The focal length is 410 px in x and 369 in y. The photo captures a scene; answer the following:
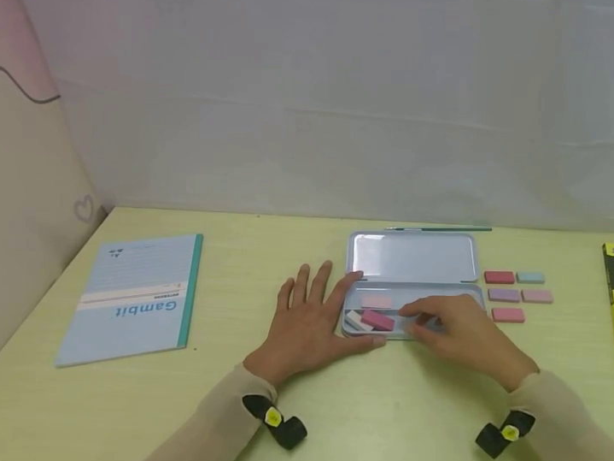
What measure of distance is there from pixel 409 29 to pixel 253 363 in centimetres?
46.7

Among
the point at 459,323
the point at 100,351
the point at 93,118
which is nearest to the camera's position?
the point at 459,323

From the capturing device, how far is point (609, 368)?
47.4cm

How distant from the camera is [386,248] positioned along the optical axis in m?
0.602

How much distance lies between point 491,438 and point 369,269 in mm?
282

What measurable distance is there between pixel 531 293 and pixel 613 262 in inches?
6.43

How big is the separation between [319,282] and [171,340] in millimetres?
199

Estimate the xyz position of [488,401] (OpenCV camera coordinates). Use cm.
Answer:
(23.0, 24.2, 50.2)

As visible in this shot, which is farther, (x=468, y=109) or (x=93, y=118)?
(x=93, y=118)

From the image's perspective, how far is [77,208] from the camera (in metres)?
0.706

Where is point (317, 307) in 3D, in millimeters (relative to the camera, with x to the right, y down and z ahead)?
(17, 113, 564)

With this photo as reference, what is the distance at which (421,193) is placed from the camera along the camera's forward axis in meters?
0.635

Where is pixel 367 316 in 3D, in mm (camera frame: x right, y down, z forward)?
(83, 127, 554)

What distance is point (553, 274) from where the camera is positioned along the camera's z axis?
57.9cm

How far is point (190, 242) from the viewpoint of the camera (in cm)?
69.1

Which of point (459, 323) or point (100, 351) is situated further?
point (100, 351)

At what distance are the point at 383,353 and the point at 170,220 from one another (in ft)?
1.426

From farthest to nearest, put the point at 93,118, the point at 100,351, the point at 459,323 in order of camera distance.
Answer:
the point at 93,118 → the point at 100,351 → the point at 459,323

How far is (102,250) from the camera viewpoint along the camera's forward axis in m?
0.701

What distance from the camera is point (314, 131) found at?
0.598 m

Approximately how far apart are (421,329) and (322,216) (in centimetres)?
30.5

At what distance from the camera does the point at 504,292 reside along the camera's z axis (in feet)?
1.859

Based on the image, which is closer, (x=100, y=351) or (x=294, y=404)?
(x=294, y=404)
